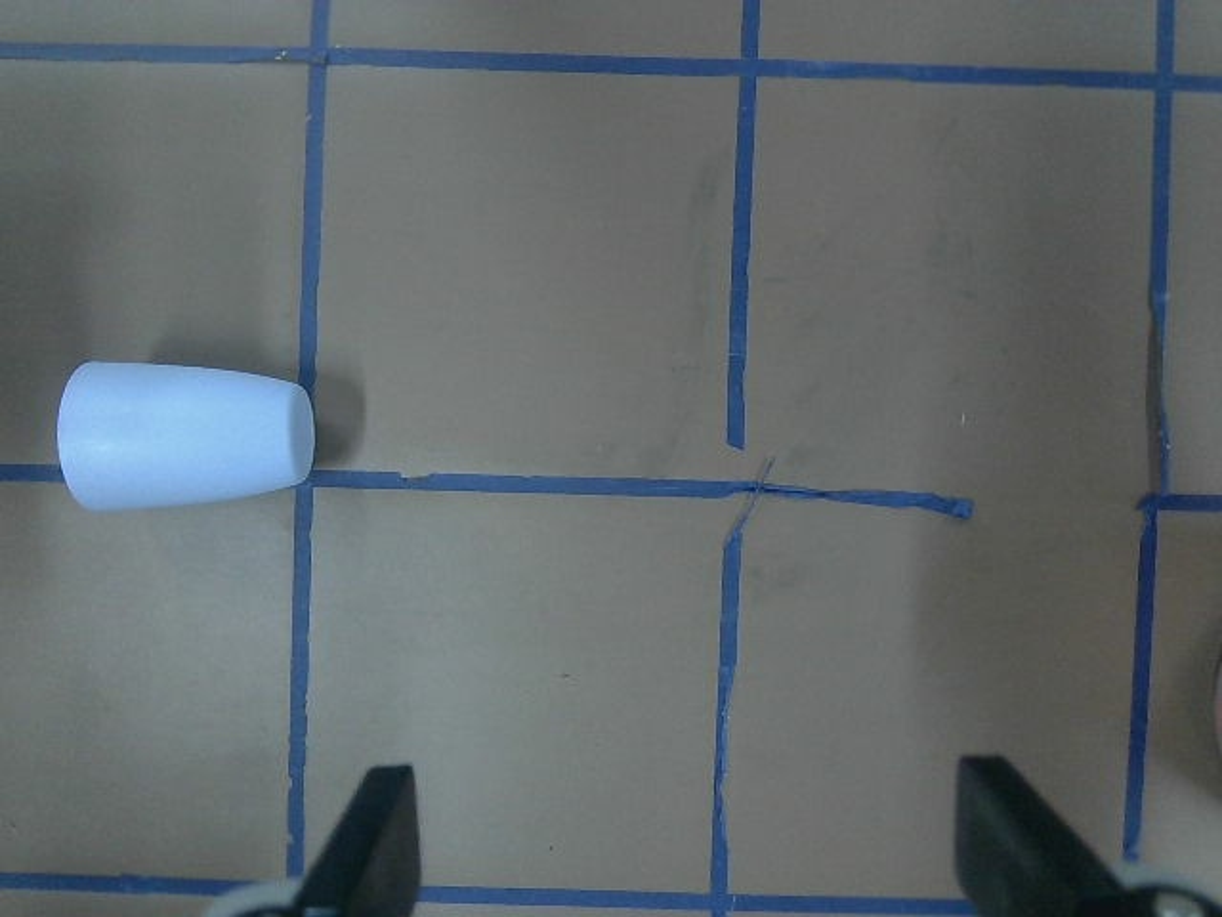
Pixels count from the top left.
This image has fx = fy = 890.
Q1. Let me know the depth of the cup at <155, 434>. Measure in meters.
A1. 0.432 meters

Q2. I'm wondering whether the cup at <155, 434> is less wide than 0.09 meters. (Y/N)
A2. Y

